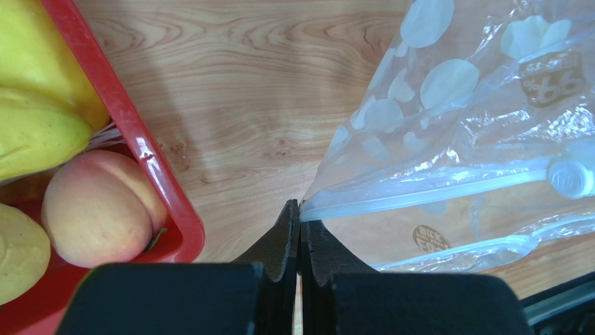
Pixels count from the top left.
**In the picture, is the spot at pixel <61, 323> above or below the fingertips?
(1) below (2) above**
(1) below

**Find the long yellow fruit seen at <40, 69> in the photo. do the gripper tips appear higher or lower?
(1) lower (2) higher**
(1) lower

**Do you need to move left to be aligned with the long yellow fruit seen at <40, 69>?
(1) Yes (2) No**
(1) Yes

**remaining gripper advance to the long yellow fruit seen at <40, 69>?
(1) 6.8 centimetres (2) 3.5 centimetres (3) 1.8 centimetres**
(1) 6.8 centimetres

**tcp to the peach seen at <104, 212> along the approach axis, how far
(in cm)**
1.5 centimetres

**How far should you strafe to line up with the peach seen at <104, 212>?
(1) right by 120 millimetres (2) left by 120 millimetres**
(2) left by 120 millimetres

